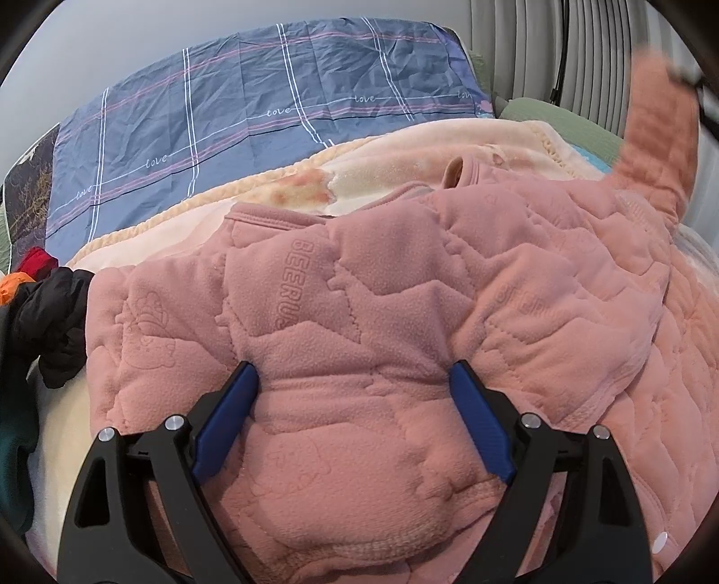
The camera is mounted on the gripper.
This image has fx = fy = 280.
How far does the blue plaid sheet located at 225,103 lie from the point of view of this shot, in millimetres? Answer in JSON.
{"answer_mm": 584}
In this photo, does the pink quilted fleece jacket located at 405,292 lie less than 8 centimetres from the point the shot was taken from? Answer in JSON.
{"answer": false}
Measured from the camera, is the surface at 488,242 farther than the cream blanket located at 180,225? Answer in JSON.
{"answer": false}
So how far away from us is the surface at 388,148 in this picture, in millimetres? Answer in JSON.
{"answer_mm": 384}
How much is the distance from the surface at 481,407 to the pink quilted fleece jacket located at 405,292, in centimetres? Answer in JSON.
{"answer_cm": 6}
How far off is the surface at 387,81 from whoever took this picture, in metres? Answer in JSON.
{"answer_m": 0.69}
